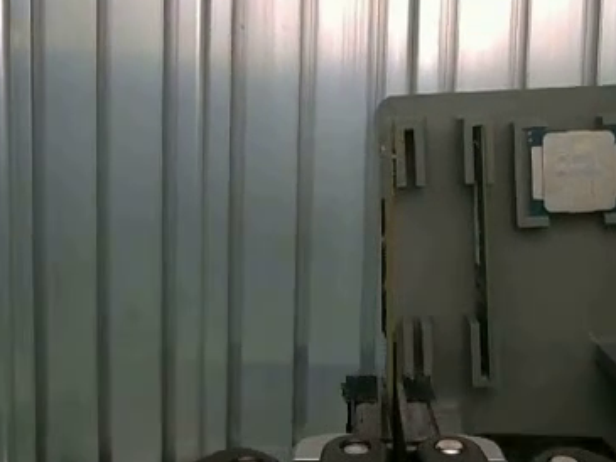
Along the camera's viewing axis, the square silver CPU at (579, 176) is 0.343 metres out.
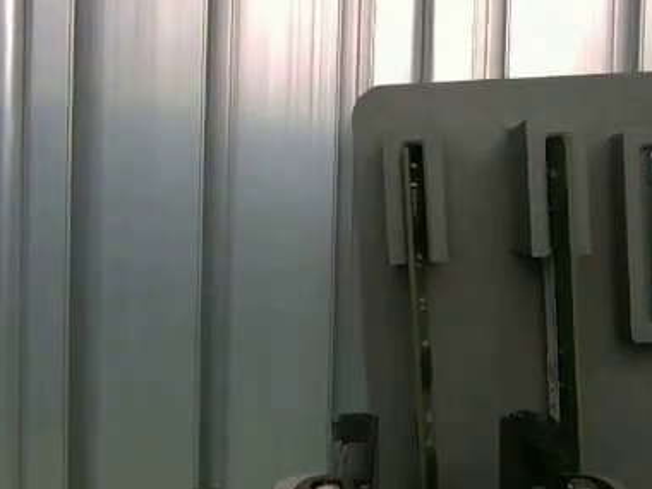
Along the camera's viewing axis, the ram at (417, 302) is 0.176 metres out.
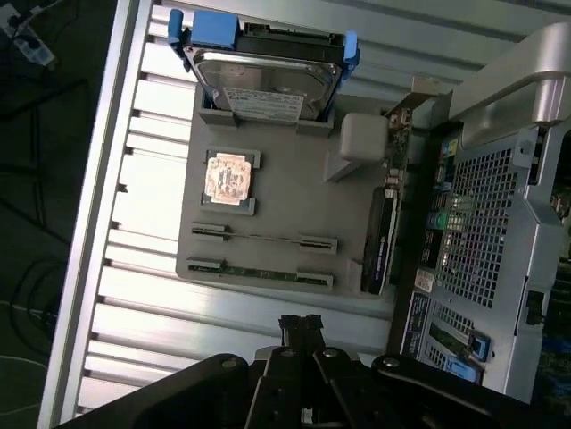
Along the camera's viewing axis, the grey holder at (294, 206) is 0.360 metres out.
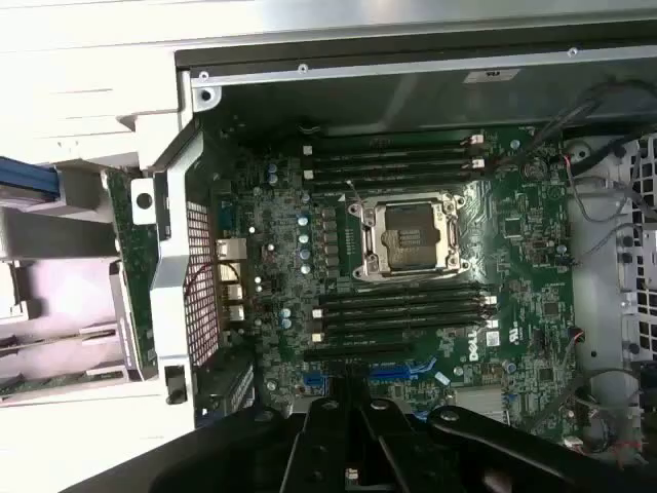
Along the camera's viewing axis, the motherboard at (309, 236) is 0.354 metres out.
